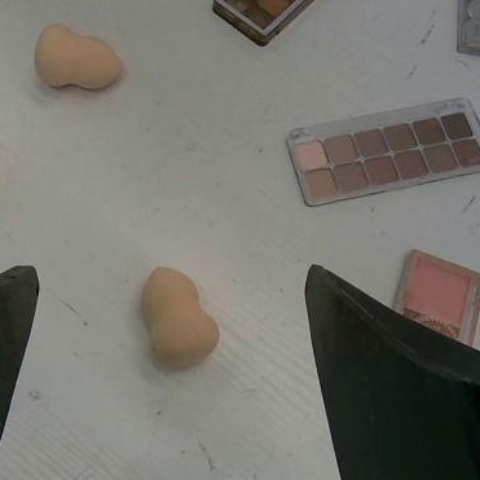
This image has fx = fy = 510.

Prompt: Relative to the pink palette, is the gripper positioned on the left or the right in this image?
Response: Left.

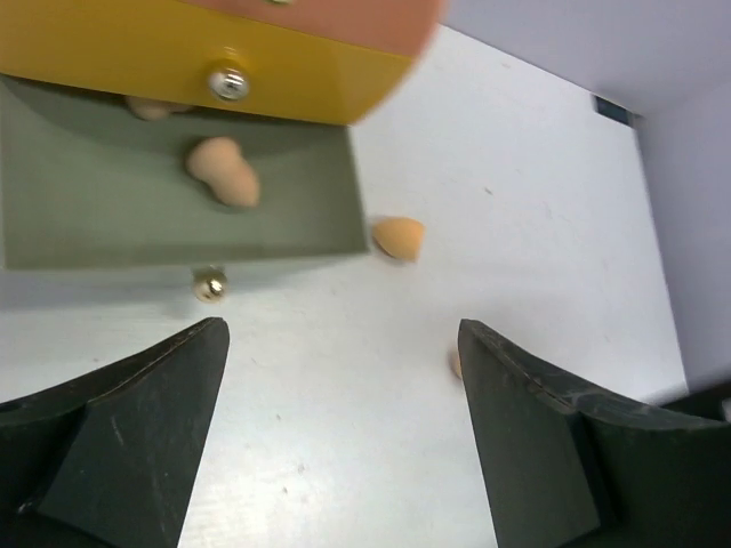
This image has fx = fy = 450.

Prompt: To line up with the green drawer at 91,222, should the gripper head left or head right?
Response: Left.

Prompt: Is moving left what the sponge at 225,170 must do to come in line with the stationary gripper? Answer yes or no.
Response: No.

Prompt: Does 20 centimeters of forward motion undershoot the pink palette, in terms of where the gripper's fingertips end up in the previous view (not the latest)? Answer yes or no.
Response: No.

